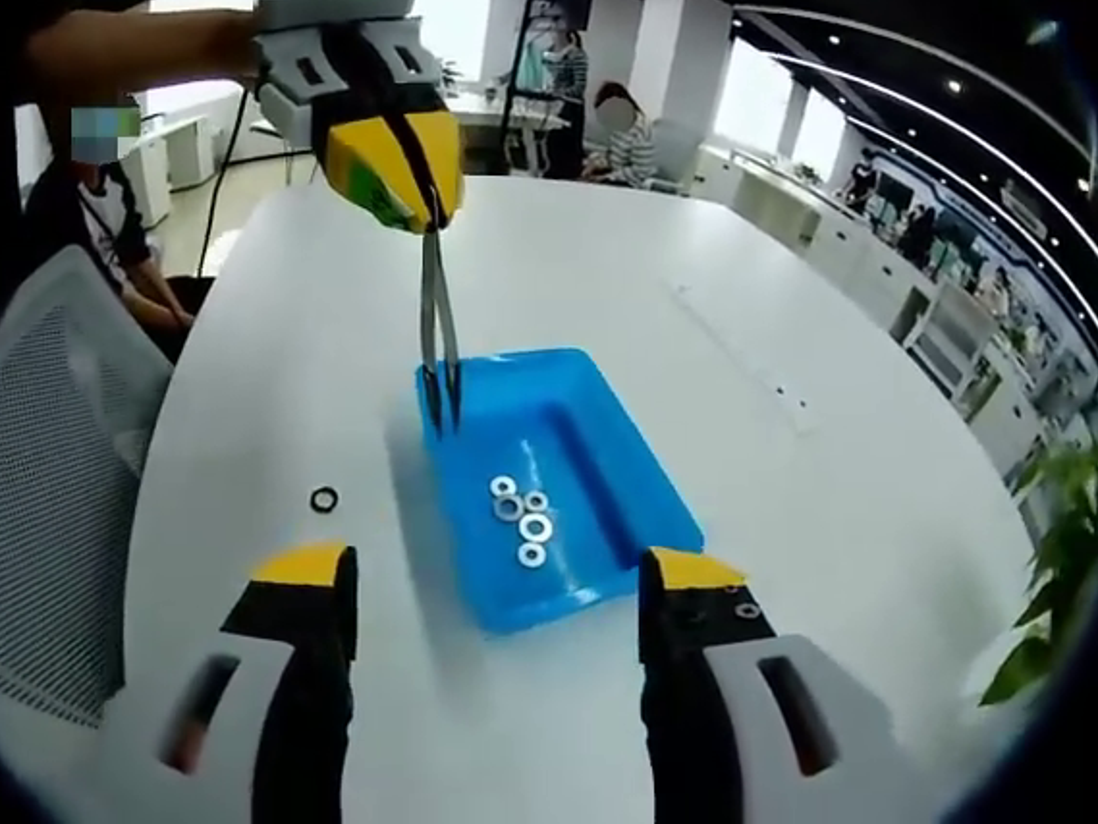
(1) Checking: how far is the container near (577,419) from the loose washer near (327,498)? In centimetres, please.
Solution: 18.2
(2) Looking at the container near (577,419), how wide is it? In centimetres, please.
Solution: 13.4
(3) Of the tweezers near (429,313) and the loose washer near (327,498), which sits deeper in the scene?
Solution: loose washer
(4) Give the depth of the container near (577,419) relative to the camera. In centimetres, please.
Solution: 29.4
